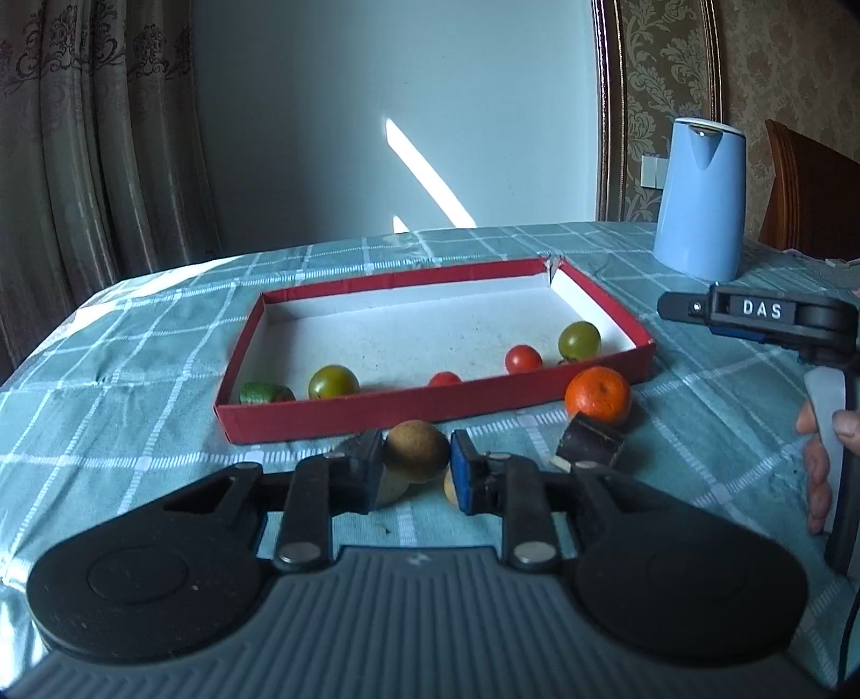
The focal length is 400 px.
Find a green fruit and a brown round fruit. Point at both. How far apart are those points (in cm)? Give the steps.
Green fruit: pixel (332, 382), depth ≈ 25.4 cm
Brown round fruit: pixel (416, 452), depth ≈ 13.5 cm
Offset across the image ≈ 5.6 cm
Depth offset = 25.4 - 13.5 = 11.9 cm
Straight-line distance = √(offset across the image² + depth offset²) = √(5.6² + 11.9²) = 13.2 cm
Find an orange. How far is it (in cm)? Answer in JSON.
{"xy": [598, 391], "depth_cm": 22.8}
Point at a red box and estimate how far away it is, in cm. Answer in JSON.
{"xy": [398, 328], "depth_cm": 36.6}
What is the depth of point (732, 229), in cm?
42.6
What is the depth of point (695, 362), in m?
0.29
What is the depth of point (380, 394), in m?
0.23
